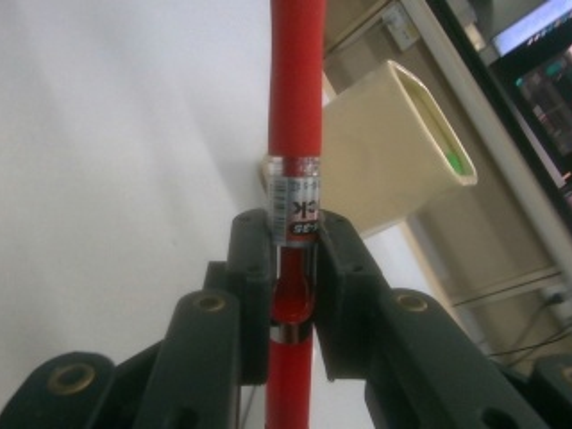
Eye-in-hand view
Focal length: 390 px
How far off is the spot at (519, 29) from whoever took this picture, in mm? about 3210 mm
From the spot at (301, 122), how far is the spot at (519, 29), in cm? about 390.4 cm
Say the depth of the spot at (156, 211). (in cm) about 19.2 cm
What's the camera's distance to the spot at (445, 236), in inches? about 60.9 in
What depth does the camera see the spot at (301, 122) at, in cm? about 7.4 cm
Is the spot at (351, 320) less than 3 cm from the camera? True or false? false
